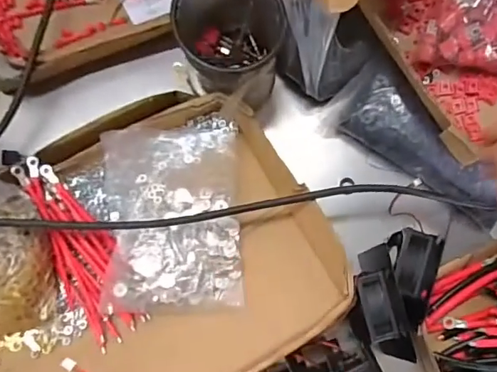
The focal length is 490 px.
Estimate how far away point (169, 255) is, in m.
0.405
